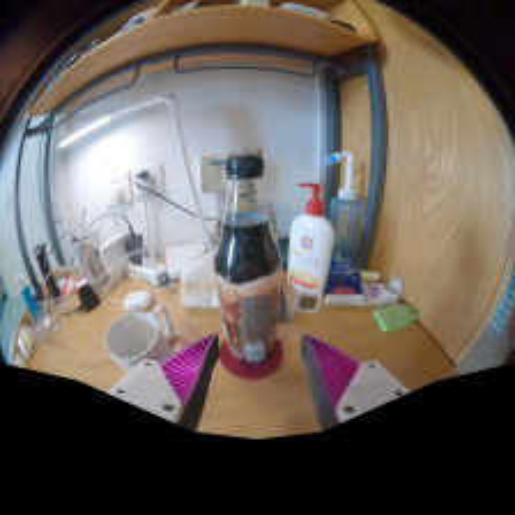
the dark bottle at <247, 258>_width: 5.4 cm.
the white cup at <136, 336> z distance from camera: 23.3 cm.
the white cup at <136, 336> to the round red coaster at <251, 369> straight line: 17.0 cm.
front-most of the wooden desk at <258, 403>, the round red coaster at <251, 369>: The wooden desk.
